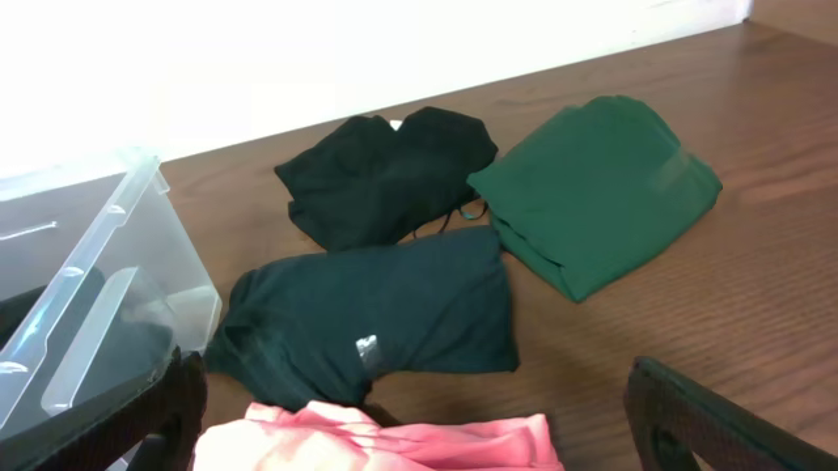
If I'm looking through this camera, how far away is the green garment at (596, 190)?
[a] 15.1 cm [b] 30.5 cm [c] 21.5 cm
b
Looking at the green garment at (596, 190), how wide is it?
[a] 15.6 cm [b] 31.5 cm
a
Depth reading at the dark teal garment at (373, 321)?
[a] 6.0 cm [b] 54.8 cm [c] 26.2 cm [d] 12.5 cm
c
